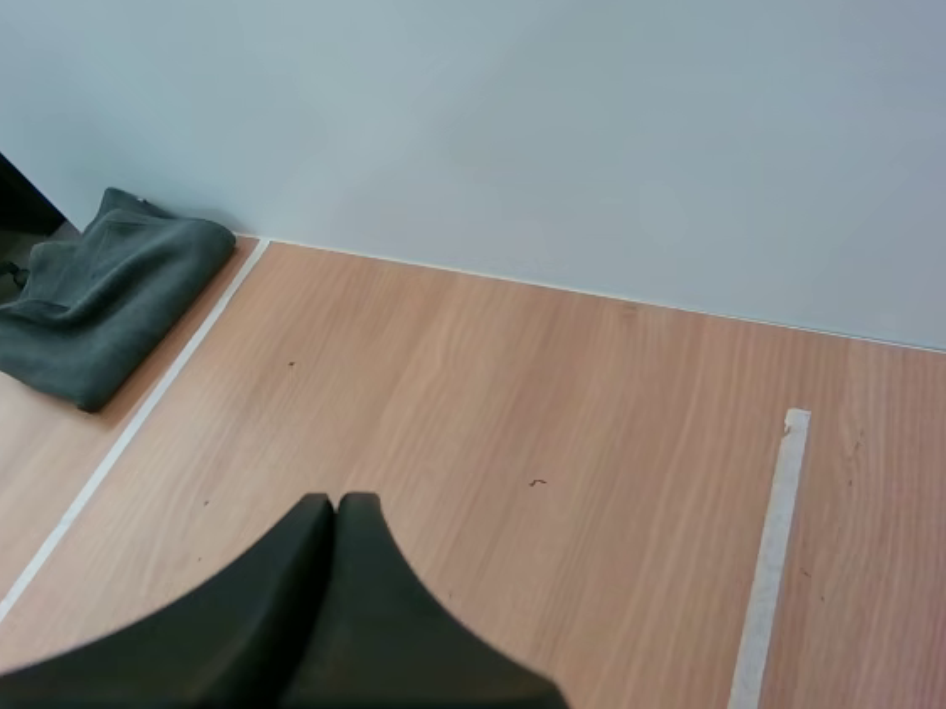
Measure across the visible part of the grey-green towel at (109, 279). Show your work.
Real size ≈ 19.8 cm
Edge pixels: (25, 382), (164, 213)
Apparent size = sqrt((164 - 25)^2 + (382 - 213)^2) = 219 px
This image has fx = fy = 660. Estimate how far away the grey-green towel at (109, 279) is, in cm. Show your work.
Distance = focal length * real size / apparent size = 660 * 19.8 / 219 = 59.7 cm
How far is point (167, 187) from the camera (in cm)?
61.2
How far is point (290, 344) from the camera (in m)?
0.524
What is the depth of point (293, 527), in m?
0.097
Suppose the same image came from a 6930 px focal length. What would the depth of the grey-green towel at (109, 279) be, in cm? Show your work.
Distance = focal length * real size / apparent size = 6930 * 19.8 / 219 = 626.5 cm
